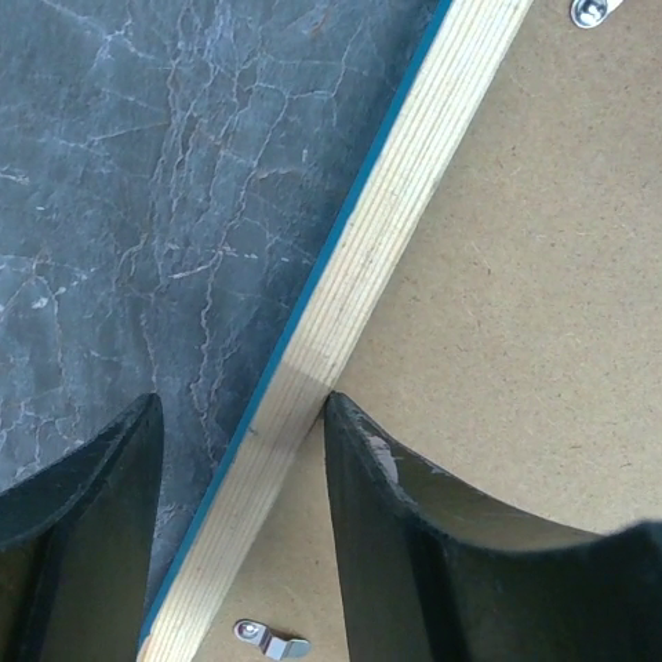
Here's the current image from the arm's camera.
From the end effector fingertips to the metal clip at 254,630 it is 7.2 centimeters.
